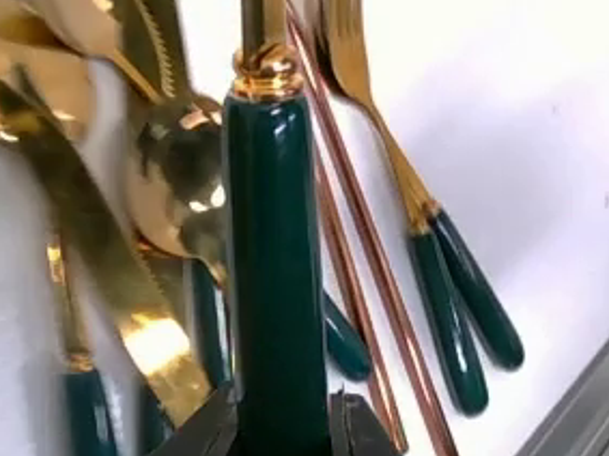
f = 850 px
> Tell me which of point <278, 140> and point <433, 442> is more distant from the lens.
point <433, 442>
> Depth of the slim gold-headed fork at <276, 282> from the viewer (cm)?
11.0
> Tell me how far it is between the slim gold-headed fork at <276, 282> and point <151, 84>. Use cm.
15.6
> Tell me if point <151, 84> is beyond 13 cm from the camera.
yes
> Determine the additional camera distance of point <554, 405> over point <381, 95>. Use cm.
6.2
> please estimate depth for point <554, 48>
Use cm.
40.5
> Estimate how far from the lens point <478, 91> is. Use cm.
36.3
